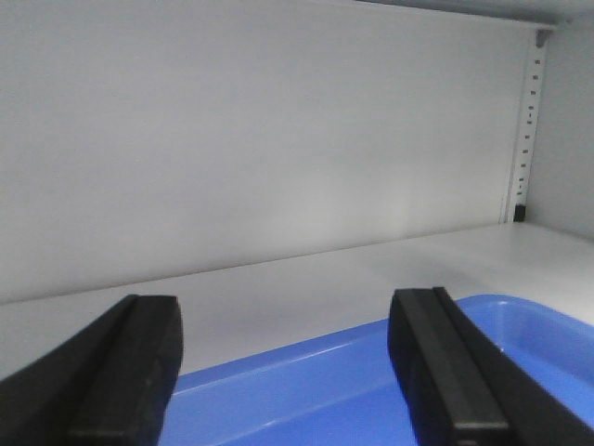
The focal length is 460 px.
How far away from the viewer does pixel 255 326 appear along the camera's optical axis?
35.6 centimetres

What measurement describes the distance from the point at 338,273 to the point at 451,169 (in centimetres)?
24.0

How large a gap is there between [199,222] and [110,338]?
366 mm

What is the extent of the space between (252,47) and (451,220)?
1.178 feet

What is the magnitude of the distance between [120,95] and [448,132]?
39.6cm

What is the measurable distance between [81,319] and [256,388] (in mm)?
181

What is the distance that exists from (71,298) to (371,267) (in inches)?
11.44

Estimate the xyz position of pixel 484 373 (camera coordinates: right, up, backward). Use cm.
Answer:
(3.3, -2.8, -7.6)

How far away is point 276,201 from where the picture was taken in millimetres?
487

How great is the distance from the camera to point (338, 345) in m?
0.28

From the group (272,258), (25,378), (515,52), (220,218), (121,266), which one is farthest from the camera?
(515,52)

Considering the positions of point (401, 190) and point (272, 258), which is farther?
point (401, 190)

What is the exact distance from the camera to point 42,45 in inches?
14.11

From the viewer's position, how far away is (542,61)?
2.006 feet

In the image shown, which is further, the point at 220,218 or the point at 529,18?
the point at 529,18

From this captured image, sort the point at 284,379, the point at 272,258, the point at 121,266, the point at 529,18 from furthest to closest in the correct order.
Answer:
1. the point at 529,18
2. the point at 272,258
3. the point at 121,266
4. the point at 284,379

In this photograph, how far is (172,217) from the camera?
438 millimetres

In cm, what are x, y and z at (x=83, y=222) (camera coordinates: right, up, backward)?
(-17.8, -1.7, -40.2)

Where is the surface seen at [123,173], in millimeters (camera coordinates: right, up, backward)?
(-145, 27, -409)

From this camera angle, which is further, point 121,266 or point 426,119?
point 426,119

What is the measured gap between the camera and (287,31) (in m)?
0.45

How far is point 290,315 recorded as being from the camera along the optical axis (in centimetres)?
37.6

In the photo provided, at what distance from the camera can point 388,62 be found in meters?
0.51
